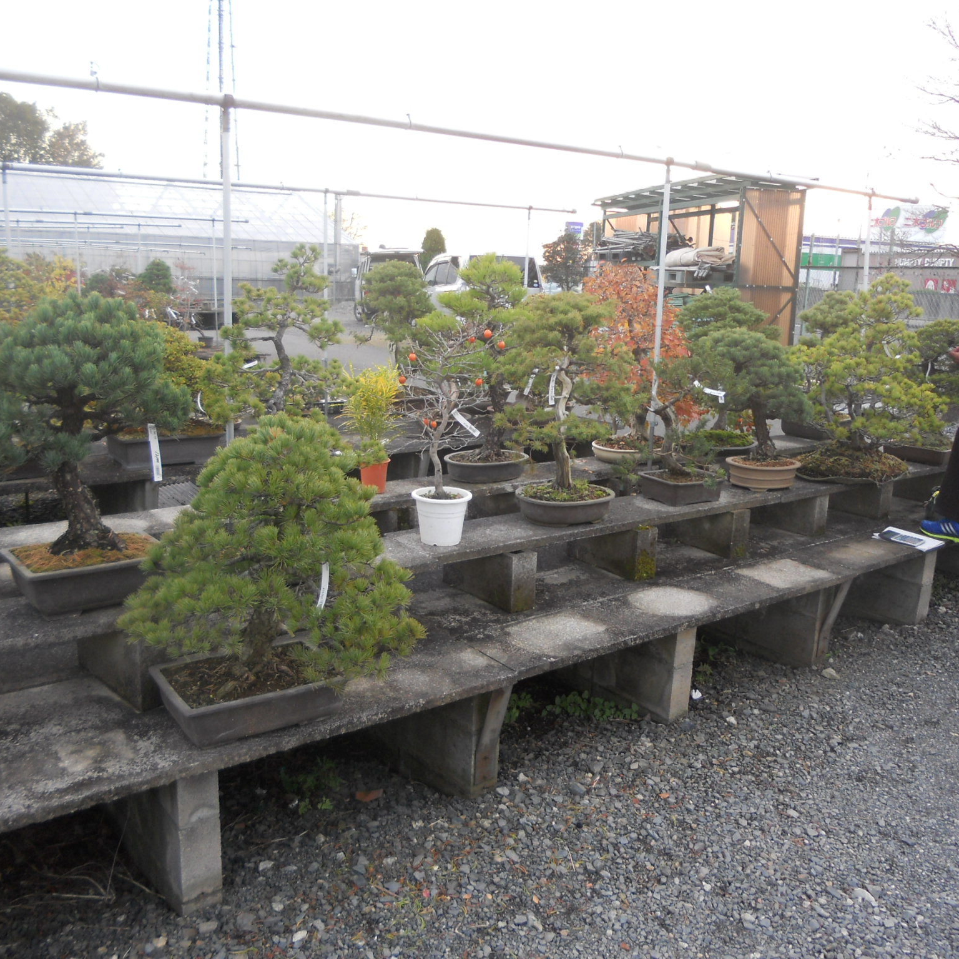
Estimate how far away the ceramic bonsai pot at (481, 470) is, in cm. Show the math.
Edges: (444, 461), (529, 461)
Physical span ≈ 36.3 cm
Span in pixels = 529 - 444 = 85 px
Focal length ≈ 1000 px
Distance from the camera = focal length × physical span / span in pixels = 1000 × 36.3 / 85 = 427.1 cm
